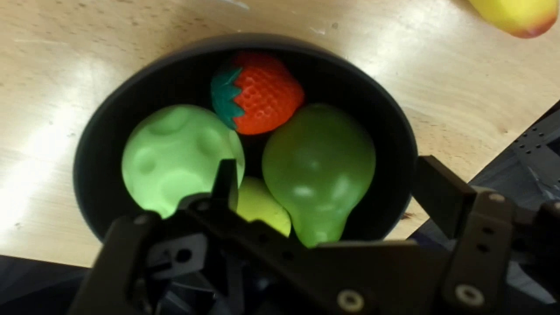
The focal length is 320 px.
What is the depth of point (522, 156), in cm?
118.4
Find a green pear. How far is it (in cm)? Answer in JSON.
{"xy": [320, 166], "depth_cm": 16.3}
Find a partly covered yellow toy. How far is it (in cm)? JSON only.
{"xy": [263, 203], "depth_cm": 18.4}
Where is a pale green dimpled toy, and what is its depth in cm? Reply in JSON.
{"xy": [175, 148], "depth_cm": 15.0}
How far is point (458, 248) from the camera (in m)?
0.083
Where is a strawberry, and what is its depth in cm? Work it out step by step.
Pixel: (265, 94)
Opposite edges: (222, 120), (285, 67)
Span in pixels = √((285 - 222)² + (120 - 67)²) = 82 px
Real span ≈ 4.0 cm
Distance = focal length · real span / span in pixels = 320 · 4.0 / 82 = 15.6 cm
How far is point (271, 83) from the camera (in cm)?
15.2
